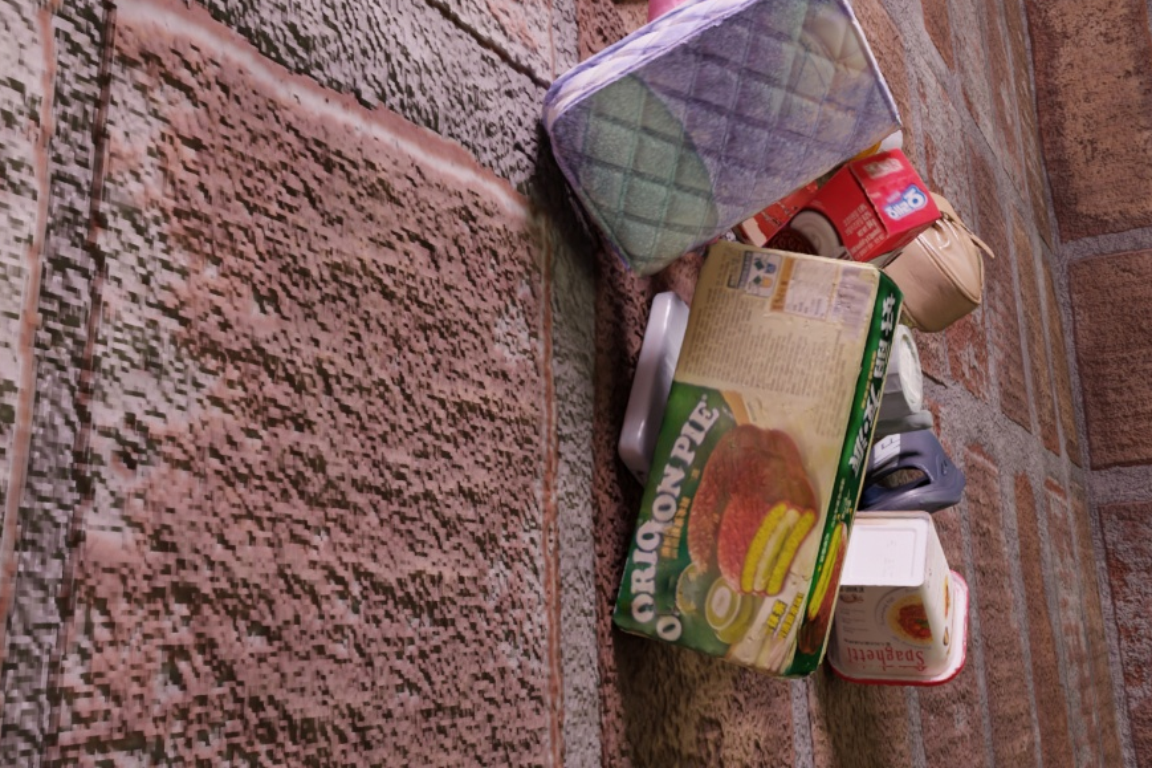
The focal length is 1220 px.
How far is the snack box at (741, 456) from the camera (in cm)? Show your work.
Edges: (804, 254), (713, 656)
Real size ≈ 24.5 cm
Apparent size = √((804 - 713)² + (656 - 254)²) = 412 px
Distance = focal length · real size / apparent size = 1220 · 24.5 / 412 = 72.5 cm
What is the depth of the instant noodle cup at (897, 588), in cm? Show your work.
Edges: (897, 512), (897, 684)
Real size ≈ 14.3 cm
Apparent size = 684 - 512 = 172 px
Distance = focal length · real size / apparent size = 1220 · 14.3 / 172 = 101.4 cm
